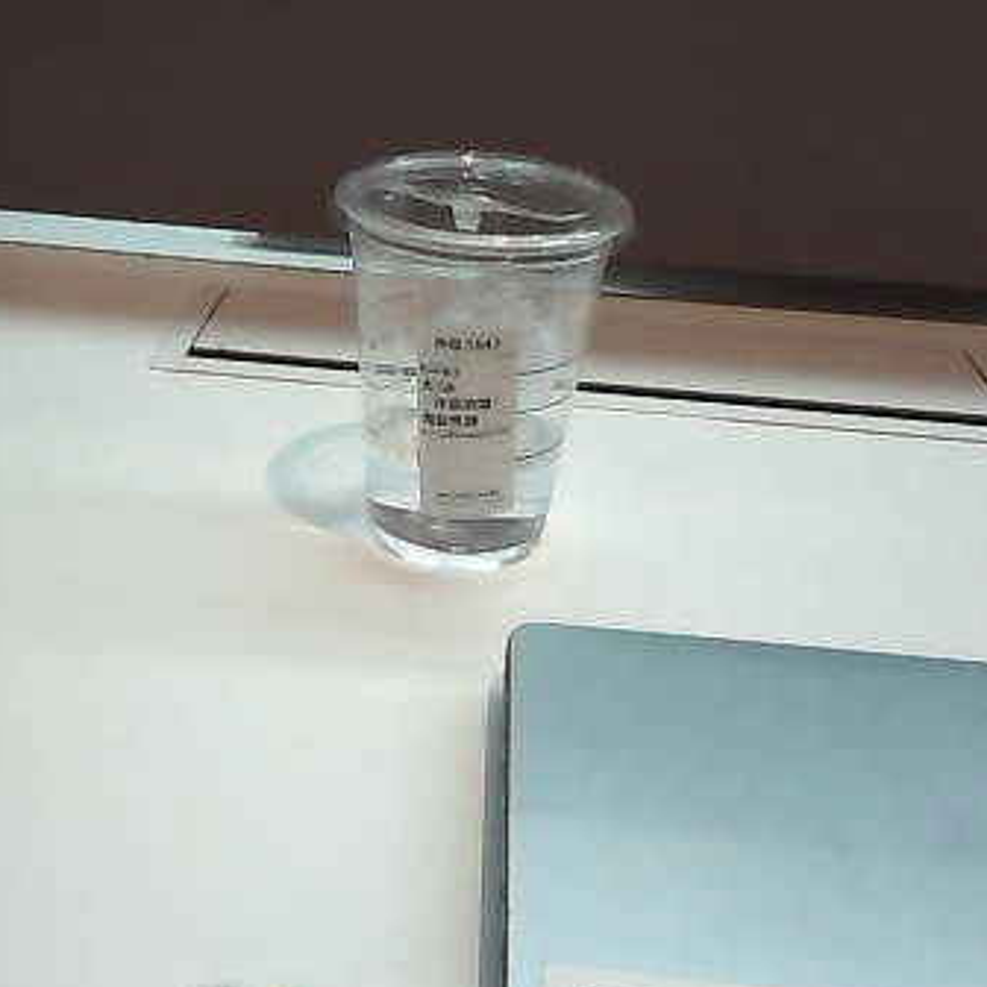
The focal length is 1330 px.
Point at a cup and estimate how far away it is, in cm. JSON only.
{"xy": [483, 248], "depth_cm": 39.7}
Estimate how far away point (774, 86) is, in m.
0.64
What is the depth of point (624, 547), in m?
0.48
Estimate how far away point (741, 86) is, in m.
0.64
